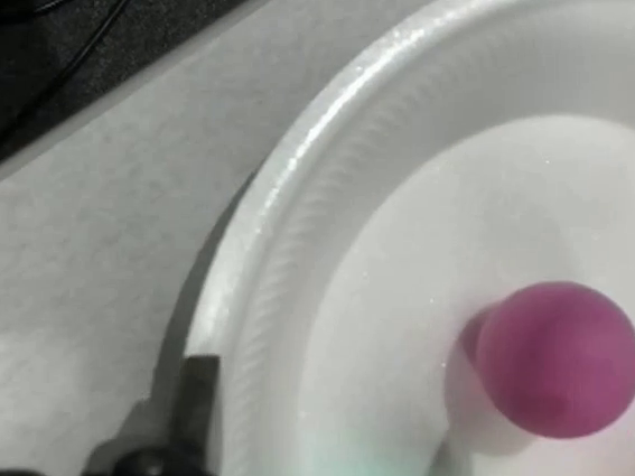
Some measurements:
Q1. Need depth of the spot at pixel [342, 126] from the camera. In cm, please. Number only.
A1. 18

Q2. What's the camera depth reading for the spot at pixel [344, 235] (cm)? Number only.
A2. 20

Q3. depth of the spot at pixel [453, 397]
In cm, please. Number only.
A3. 22

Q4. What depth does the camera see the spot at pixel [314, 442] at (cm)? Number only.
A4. 21

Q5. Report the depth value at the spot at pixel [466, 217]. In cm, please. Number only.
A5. 22

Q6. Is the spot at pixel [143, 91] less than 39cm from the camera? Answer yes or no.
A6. Yes.

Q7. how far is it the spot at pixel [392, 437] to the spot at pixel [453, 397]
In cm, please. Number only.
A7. 2

